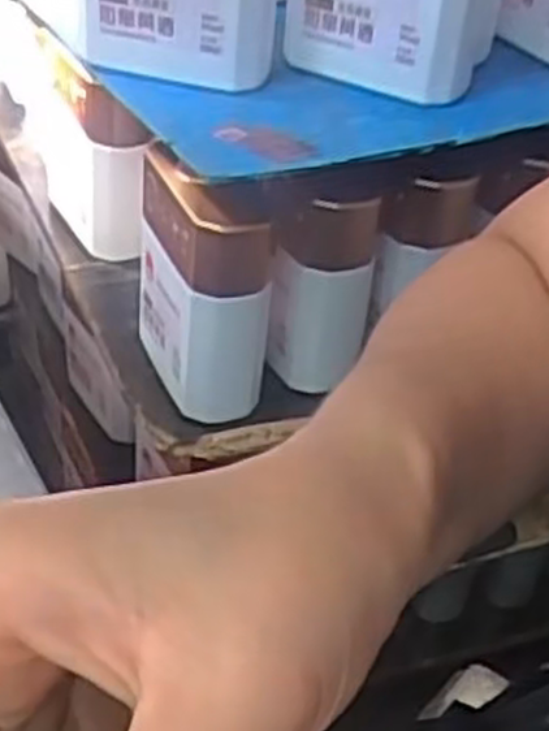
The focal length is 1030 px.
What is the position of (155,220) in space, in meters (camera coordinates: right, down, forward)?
(-0.072, -0.084, 0.630)

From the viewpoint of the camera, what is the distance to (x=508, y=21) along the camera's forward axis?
2.264ft

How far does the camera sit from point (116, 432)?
898mm

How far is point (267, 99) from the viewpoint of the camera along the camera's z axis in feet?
1.979

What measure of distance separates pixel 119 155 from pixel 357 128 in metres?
0.215

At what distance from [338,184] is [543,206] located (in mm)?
248

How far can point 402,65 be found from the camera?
0.607 metres

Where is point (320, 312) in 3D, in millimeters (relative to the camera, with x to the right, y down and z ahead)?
(28, -30, 647)

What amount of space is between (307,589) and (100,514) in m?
0.035

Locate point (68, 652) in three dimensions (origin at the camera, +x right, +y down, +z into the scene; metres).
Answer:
(-0.031, 0.044, 0.152)

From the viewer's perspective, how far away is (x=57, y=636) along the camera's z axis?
151 millimetres

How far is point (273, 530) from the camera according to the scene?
16.9 centimetres

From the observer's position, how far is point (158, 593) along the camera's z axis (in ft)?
0.512

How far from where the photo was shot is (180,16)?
23.33 inches

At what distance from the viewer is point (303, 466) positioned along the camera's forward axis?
189mm
